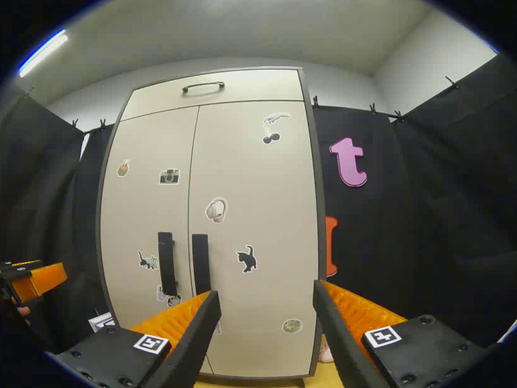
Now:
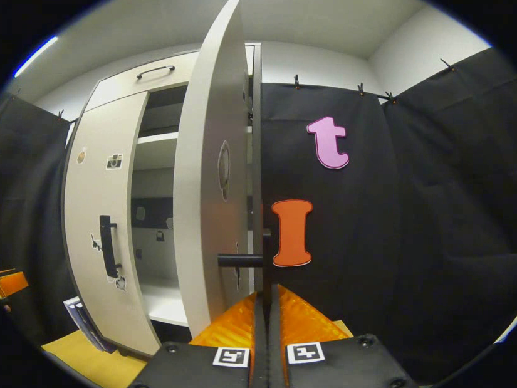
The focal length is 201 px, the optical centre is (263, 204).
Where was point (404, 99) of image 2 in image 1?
[412, 117]
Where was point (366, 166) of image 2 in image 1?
[382, 183]
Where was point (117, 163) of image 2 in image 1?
[173, 178]
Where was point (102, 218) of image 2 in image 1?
[161, 235]
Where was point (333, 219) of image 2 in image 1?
[355, 233]
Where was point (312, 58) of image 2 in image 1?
[320, 76]
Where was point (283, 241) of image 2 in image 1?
hidden
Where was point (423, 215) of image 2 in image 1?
[434, 225]
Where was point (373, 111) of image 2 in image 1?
[385, 131]
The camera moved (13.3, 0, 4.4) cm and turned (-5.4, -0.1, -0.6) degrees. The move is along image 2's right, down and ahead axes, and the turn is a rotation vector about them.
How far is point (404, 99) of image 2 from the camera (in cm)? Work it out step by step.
Match in image 1: (412, 117)
Lens distortion: too large to triangulate
Depth: about 74.7 cm
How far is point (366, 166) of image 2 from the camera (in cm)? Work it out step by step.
Match in image 1: (382, 183)
Lens distortion: too large to triangulate
Depth: about 85.9 cm
